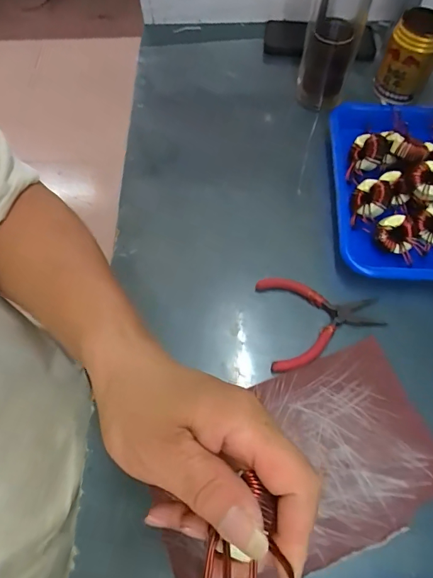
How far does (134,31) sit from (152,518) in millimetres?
2588

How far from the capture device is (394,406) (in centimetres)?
34.5

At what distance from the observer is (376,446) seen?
1.077 feet

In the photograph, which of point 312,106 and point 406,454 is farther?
point 312,106

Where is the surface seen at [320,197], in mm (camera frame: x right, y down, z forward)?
(121, -106, 456)

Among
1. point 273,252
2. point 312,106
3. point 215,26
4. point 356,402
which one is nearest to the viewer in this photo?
point 356,402

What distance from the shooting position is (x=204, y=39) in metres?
0.639

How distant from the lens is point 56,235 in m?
0.325

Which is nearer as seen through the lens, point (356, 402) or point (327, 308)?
point (356, 402)

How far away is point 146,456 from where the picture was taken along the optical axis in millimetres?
191

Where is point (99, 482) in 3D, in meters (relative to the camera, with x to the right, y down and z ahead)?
(-0.093, 0.154, 0.317)

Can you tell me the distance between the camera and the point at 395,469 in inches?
12.53

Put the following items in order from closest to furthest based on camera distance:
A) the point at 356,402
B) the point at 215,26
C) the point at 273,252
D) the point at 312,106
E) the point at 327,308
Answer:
the point at 356,402
the point at 327,308
the point at 273,252
the point at 312,106
the point at 215,26

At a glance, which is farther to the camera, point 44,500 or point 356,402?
point 356,402

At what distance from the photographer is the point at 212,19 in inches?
25.04

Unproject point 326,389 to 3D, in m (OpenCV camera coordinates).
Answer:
(0.098, 0.089, 0.351)

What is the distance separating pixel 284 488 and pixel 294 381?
170 mm

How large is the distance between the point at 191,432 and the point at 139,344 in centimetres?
7.4

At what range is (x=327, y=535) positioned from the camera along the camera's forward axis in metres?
0.297

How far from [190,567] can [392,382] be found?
0.736ft

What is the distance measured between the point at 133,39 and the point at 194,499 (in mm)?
2596

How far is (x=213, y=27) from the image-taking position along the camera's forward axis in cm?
63.7

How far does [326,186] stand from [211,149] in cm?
17.1
